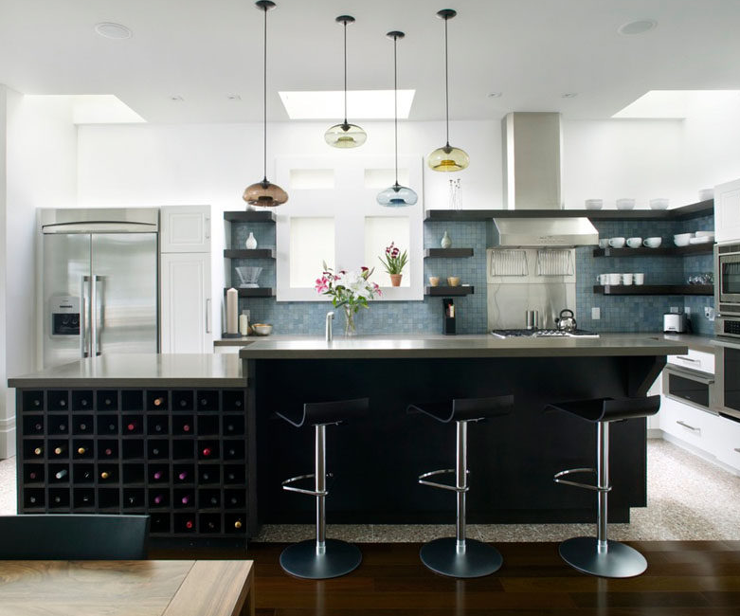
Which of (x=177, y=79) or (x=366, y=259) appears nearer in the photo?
(x=177, y=79)

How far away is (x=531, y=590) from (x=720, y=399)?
254 cm

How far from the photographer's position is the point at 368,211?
544 centimetres

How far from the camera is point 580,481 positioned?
314 centimetres

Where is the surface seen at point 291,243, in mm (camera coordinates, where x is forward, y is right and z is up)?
(5518, -803, 664)

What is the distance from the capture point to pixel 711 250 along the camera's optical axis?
187 inches

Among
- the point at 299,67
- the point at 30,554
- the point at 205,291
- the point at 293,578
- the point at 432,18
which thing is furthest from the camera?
the point at 205,291

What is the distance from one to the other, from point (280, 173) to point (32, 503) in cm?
367

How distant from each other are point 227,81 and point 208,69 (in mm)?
252

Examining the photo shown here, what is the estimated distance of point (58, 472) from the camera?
283 centimetres

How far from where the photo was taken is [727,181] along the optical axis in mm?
4700

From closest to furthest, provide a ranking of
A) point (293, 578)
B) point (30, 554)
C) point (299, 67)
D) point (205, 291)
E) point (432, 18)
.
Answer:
point (30, 554), point (293, 578), point (432, 18), point (299, 67), point (205, 291)

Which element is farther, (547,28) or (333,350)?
(547,28)

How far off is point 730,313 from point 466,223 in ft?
7.83

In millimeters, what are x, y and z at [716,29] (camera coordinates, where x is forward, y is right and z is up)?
(3482, 2240, 1797)

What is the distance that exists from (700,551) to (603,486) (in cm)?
70

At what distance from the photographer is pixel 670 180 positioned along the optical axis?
5.47 m

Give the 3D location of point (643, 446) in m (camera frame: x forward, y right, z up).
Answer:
(3.14, 1.60, -0.81)

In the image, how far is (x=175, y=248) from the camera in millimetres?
4818

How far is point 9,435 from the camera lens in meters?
4.46

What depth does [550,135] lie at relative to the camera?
16.8ft

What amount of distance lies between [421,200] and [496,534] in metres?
3.37
